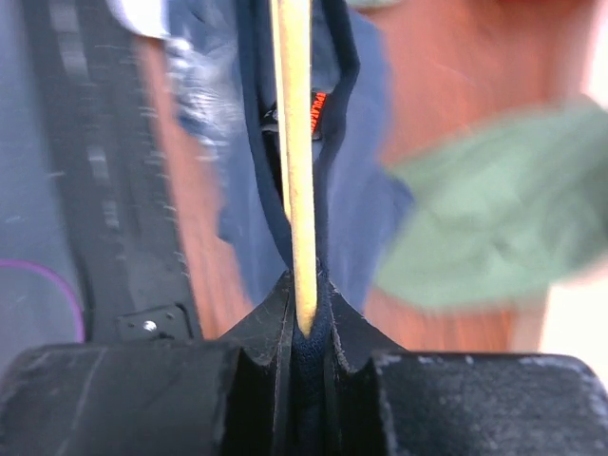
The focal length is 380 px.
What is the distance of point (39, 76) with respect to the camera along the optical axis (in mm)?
374

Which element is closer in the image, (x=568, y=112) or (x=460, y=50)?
(x=568, y=112)

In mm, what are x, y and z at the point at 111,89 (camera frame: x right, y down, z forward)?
(-208, -150, 385)

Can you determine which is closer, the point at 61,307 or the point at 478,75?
the point at 61,307

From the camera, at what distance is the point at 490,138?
1.328ft

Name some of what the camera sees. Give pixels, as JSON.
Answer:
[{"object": "hanger", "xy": [293, 142]}]

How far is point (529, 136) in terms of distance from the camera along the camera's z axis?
1.273 feet

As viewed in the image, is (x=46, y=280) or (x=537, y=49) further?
(x=537, y=49)

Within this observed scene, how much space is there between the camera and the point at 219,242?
0.406 metres

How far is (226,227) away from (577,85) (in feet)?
1.337

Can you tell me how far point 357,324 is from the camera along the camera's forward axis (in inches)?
3.55

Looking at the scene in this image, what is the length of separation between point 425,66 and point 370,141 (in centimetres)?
15.2

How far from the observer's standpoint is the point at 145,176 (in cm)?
39.3

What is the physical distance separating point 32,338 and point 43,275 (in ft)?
0.221

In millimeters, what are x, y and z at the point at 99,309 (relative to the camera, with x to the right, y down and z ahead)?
(-224, 79, 390)

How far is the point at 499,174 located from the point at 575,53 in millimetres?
170

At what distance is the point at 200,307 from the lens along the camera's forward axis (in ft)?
1.336

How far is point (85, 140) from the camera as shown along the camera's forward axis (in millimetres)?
382
